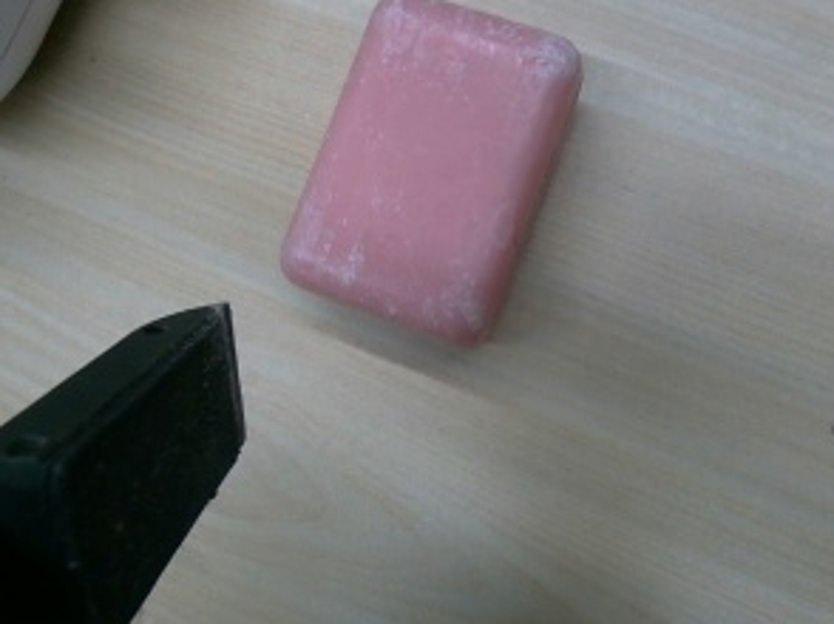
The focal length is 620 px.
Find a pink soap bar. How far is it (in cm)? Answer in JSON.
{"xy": [432, 165], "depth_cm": 14.1}
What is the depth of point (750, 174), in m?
0.16
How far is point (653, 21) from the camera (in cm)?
16.6
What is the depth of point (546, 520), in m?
0.16
